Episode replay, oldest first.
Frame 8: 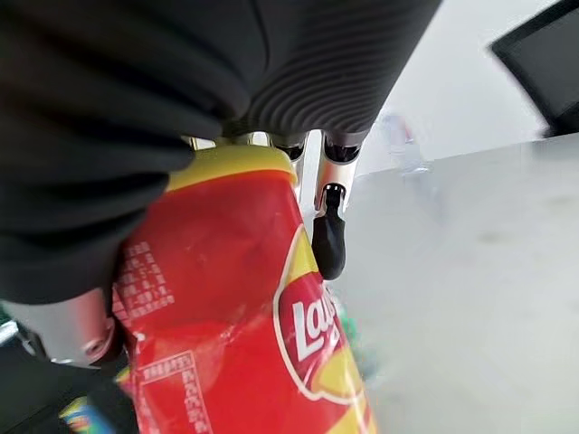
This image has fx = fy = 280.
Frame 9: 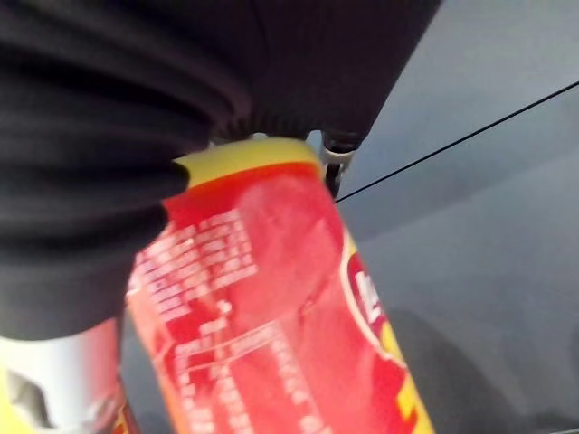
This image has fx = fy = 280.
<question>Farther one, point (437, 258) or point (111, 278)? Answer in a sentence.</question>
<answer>Point (437, 258) is the farther one.</answer>
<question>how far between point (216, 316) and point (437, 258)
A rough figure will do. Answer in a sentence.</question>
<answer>That's roughly 21 centimeters.</answer>
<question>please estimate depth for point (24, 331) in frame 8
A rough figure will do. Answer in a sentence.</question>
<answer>Its depth is about 7 centimeters.</answer>
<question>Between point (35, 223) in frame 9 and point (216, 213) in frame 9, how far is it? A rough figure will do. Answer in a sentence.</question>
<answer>They're about 4 centimeters apart.</answer>
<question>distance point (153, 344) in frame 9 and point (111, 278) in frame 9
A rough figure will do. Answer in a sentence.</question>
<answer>I get 3 centimeters.</answer>
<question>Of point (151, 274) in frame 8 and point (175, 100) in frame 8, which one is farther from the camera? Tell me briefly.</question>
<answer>Point (151, 274) in frame 8, I'd say.</answer>
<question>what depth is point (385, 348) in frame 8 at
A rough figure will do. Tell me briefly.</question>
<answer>Depth: 29 centimeters.</answer>
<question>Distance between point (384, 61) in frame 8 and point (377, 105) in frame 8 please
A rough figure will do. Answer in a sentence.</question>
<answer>It's about 2 centimeters.</answer>
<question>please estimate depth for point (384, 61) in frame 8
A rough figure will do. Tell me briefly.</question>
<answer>6 centimeters from the camera.</answer>
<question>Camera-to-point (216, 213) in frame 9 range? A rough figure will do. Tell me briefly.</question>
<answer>Depth: 8 centimeters.</answer>
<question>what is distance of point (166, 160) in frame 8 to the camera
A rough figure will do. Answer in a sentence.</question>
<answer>It's roughly 6 centimeters from the lens.</answer>
